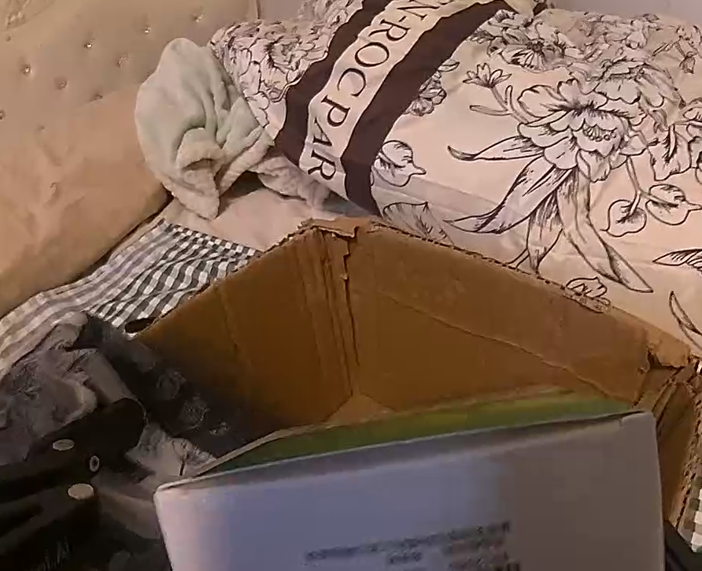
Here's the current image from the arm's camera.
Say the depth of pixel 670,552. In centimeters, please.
about 6.8 cm

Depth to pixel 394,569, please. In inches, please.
about 2.6 in

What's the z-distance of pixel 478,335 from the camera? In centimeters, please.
about 25.5 cm

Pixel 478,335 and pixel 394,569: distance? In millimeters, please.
about 199 mm

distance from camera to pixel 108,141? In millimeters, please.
about 622 mm

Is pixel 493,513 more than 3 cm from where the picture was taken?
yep

